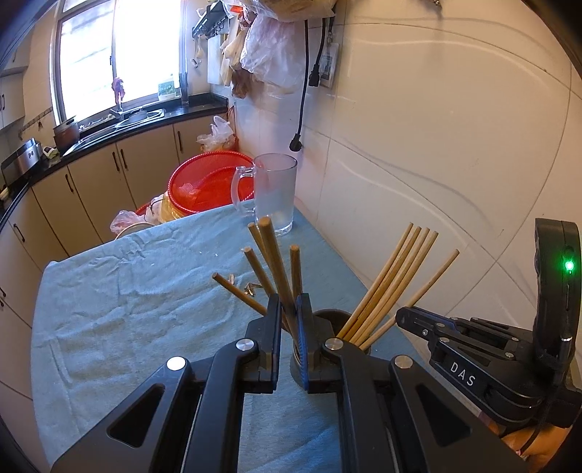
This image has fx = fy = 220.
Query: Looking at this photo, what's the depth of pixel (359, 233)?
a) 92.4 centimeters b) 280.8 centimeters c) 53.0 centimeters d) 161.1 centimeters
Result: c)
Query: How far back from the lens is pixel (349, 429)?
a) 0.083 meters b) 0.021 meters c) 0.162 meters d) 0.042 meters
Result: d)
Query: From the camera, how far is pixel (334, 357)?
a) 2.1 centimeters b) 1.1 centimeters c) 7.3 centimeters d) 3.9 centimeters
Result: c)
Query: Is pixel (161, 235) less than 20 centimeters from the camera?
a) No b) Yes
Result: a)
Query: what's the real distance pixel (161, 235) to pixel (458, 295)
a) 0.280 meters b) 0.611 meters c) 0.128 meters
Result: b)
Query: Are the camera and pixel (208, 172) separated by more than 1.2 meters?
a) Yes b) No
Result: b)
